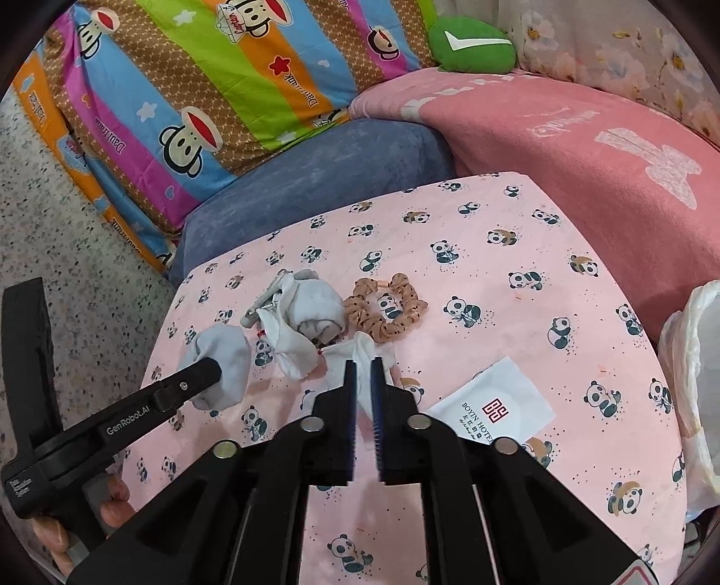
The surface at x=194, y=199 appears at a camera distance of 28.1in.
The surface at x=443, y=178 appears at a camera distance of 25.9in.
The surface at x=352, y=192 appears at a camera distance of 22.5in.
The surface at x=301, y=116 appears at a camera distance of 28.6in.
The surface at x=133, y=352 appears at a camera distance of 20.7in.
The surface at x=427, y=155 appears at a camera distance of 23.7in.
